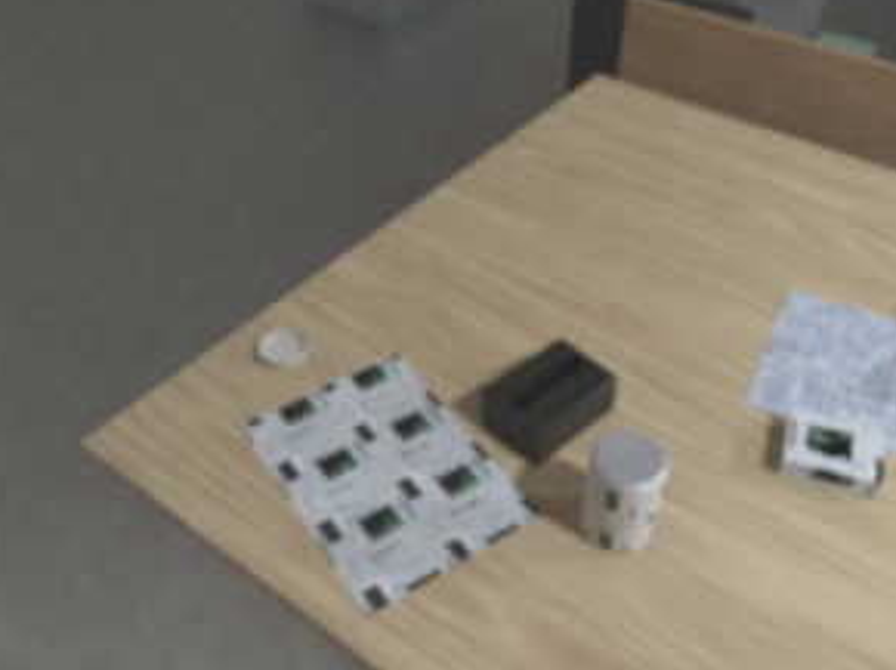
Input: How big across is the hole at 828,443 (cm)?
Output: 3.9 cm.
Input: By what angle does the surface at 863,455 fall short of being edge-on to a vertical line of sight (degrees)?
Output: 89°.
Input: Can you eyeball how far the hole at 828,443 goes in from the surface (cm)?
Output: 1.2 cm.
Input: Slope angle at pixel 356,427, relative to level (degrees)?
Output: 0°.
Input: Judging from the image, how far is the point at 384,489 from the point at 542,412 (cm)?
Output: 18.8 cm.
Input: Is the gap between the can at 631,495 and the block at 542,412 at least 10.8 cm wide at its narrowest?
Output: Nope.
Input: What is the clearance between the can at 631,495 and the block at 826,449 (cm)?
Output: 15.5 cm.
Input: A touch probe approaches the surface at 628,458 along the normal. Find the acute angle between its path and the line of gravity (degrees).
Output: 0°.
